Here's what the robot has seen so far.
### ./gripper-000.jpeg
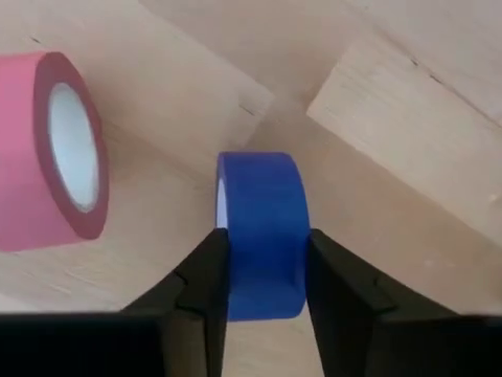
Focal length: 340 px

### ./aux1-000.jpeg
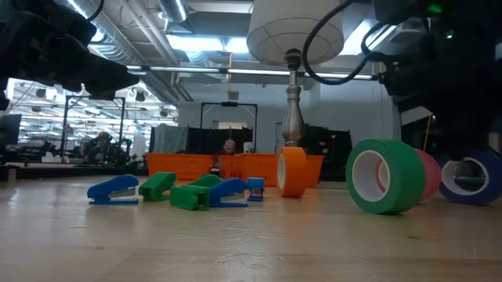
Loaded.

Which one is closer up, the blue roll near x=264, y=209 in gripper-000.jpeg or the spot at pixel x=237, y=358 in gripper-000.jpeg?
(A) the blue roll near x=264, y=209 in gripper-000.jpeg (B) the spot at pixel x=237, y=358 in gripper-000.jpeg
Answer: A
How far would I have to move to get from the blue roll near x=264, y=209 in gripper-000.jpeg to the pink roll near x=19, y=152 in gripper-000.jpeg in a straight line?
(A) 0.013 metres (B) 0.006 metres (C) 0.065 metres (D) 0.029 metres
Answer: C
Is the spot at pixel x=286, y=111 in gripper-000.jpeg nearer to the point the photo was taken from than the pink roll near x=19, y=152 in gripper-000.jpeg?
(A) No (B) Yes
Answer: A
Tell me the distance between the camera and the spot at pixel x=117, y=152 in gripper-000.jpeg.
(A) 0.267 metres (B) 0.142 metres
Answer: B
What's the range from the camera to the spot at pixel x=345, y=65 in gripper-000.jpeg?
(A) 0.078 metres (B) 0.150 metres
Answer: B
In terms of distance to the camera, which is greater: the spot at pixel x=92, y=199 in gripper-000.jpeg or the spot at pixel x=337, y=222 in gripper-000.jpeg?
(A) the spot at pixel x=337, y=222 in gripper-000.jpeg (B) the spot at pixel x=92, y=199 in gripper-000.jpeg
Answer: A
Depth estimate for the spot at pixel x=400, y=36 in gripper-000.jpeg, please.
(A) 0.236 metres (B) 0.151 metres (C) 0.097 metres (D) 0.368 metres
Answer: B
